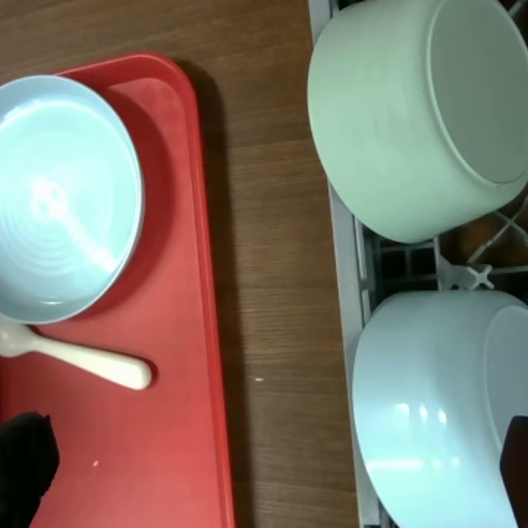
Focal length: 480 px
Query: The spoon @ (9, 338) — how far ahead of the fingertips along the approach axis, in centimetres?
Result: around 24.0 cm
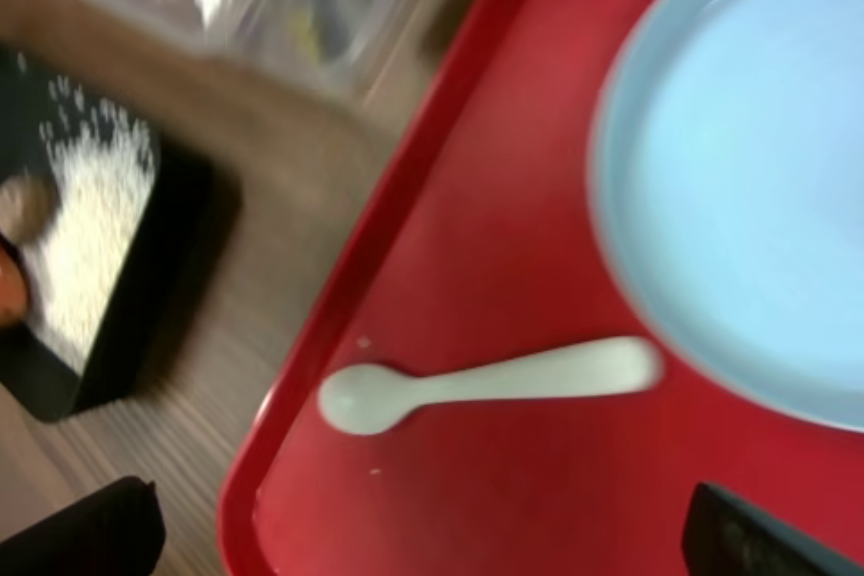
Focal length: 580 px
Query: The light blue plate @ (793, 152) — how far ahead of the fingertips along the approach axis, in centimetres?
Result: around 14.3 cm
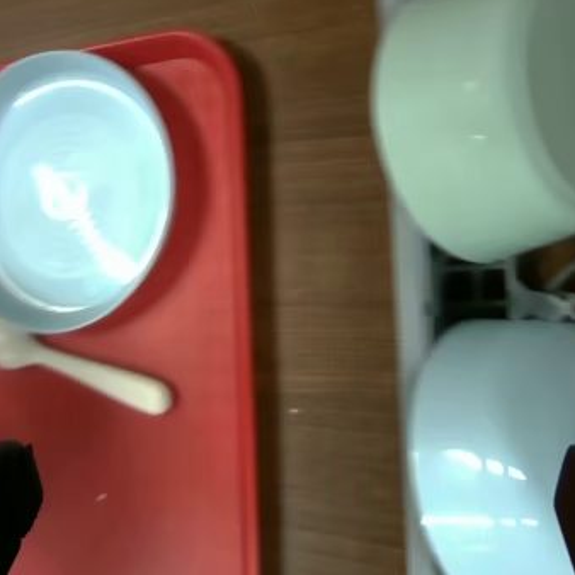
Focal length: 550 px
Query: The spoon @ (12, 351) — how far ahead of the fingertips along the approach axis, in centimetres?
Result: around 24.6 cm
